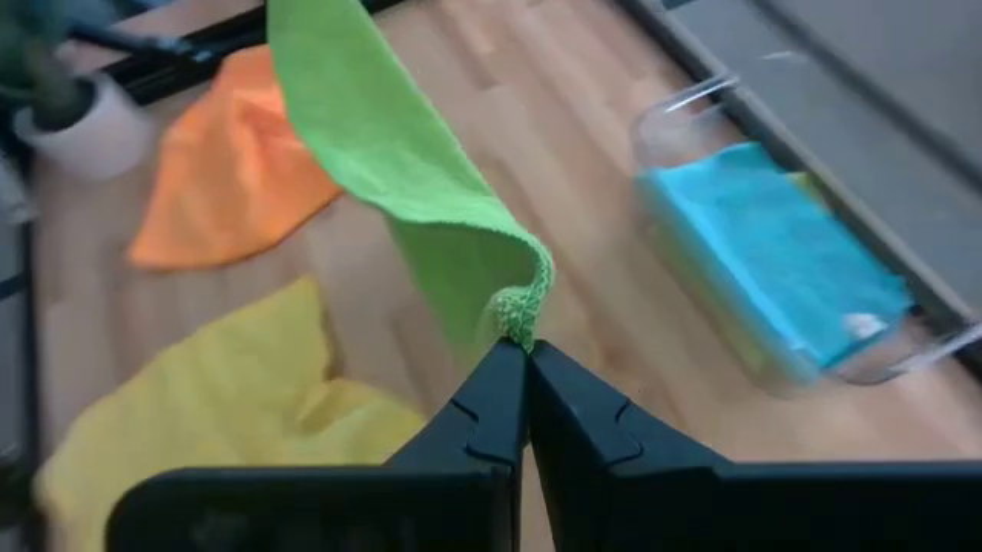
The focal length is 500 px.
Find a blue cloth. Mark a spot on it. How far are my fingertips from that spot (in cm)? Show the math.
Where the fingertips would meet: pixel (536, 358), depth ≈ 10.9 cm
Blue cloth: pixel (778, 253), depth ≈ 41.7 cm
Ahead = object depth − fingertip depth = 41.7 − 10.9 = 30.8 cm
Right of the fingertips ≈ 23.5 cm
Down from the fingertips ≈ -3.5 cm
Total distance = √(ahead² + right² + down²) = √(30.8² + 23.5² + (-3.5)²) = 38.9 cm
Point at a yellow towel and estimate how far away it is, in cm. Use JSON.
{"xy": [230, 404], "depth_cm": 42.6}
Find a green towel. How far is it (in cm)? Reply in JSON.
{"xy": [373, 131], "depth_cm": 15.6}
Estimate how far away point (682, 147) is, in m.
0.514
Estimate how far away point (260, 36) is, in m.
0.640
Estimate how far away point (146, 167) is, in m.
0.574
